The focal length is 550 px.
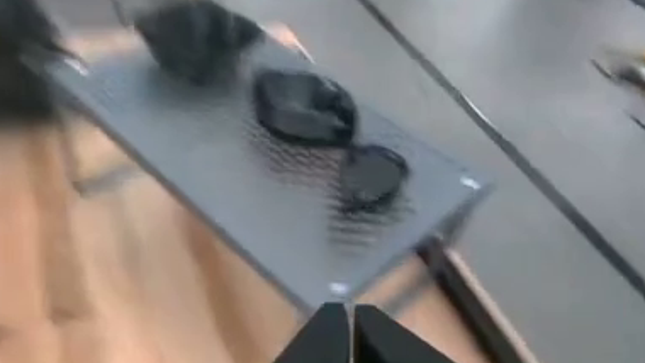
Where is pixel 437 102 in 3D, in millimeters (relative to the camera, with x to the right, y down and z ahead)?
(478, -325, 2377)

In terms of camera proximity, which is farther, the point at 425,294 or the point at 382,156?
the point at 425,294

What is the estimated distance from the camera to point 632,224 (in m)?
2.051

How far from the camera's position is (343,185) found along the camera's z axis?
16.17 inches

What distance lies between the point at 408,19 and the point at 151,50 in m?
2.574

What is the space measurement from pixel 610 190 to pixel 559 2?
1.801 metres

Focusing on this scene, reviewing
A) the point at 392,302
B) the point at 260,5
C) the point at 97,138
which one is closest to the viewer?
the point at 392,302

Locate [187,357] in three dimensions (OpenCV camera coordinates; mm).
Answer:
(-111, 144, 436)

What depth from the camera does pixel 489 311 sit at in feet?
1.713

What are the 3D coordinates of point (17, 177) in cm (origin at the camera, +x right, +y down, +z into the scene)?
(-30.4, -0.4, 54.1)

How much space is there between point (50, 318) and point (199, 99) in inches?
8.62

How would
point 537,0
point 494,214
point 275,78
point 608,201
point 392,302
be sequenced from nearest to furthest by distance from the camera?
point 275,78 < point 392,302 < point 494,214 < point 608,201 < point 537,0

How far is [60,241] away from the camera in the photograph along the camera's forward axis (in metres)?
0.494

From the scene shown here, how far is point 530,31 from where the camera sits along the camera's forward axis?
3136mm

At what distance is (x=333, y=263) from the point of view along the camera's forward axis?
0.365 meters

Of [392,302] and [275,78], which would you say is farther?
[392,302]

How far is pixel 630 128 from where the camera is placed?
2569mm

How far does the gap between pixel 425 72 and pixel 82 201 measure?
2193mm

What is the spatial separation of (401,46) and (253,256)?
2462 mm

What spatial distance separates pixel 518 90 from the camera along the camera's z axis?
2.603 m

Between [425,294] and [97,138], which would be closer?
[425,294]

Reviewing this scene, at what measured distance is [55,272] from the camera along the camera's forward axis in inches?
18.43

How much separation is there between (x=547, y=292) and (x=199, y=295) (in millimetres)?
1484
